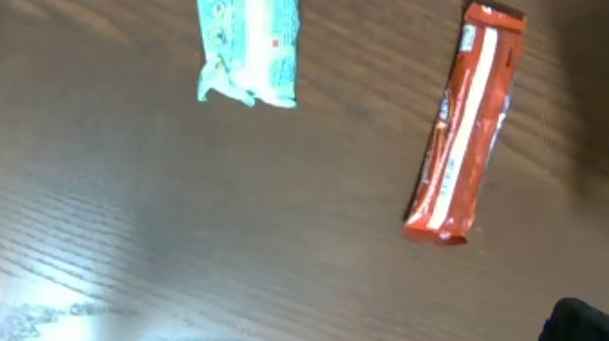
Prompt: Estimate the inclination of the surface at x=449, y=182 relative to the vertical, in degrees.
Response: ~89 degrees

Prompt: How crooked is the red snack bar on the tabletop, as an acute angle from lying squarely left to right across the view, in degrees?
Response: ~74 degrees

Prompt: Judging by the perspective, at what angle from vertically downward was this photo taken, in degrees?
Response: ~13 degrees

